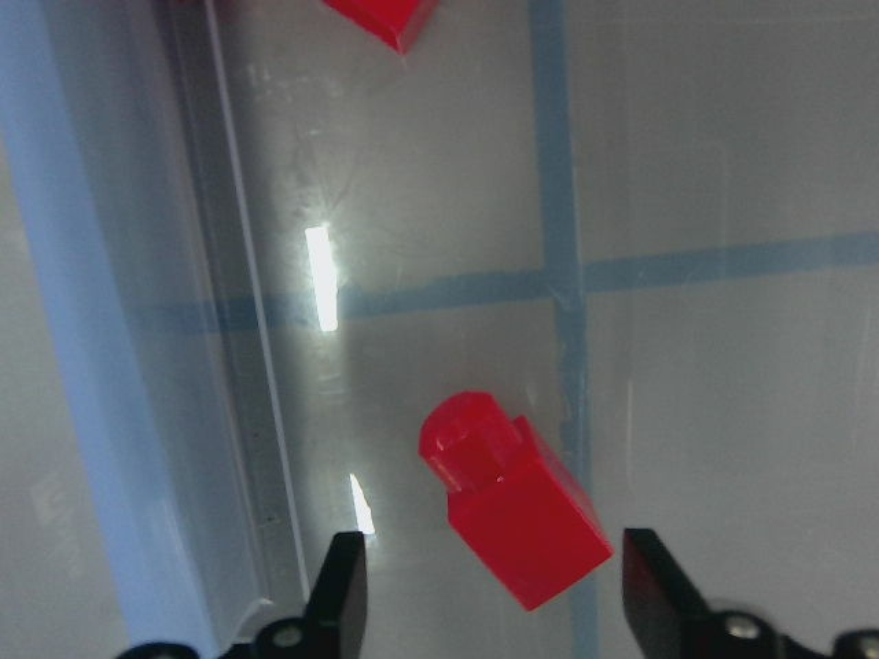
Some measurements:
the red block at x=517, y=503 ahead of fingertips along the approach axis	1.5 centimeters
